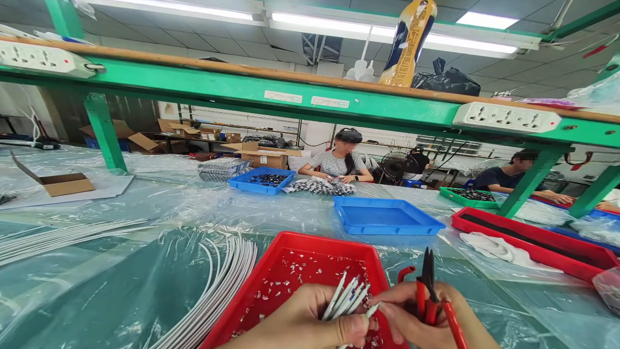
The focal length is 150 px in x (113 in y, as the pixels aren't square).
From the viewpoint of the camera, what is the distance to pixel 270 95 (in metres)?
0.315

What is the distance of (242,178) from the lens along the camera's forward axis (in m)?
0.856

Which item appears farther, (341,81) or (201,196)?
(201,196)

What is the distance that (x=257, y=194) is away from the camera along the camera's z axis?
755 mm

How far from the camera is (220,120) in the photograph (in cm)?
323.2

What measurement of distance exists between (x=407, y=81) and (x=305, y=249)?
558 millimetres

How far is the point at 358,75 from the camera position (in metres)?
0.378

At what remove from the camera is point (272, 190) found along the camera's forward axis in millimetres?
754

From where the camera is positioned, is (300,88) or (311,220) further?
(311,220)

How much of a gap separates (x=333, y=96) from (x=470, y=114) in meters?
0.261

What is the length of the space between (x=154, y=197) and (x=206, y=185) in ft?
0.596

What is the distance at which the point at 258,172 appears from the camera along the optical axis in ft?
3.499

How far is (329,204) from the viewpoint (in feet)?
2.306

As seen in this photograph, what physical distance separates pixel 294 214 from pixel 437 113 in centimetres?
56.4

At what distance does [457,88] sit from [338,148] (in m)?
0.834

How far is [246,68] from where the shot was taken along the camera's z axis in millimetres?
291

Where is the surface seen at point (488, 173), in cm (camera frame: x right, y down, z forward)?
(168.5, -1.5, 132.3)

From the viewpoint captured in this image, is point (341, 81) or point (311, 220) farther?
point (311, 220)

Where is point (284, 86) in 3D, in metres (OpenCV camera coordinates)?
(-0.049, -0.226, 0.304)

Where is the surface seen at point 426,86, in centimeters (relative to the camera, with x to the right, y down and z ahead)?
(27.0, -27.0, 33.6)

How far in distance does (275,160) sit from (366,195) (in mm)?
724
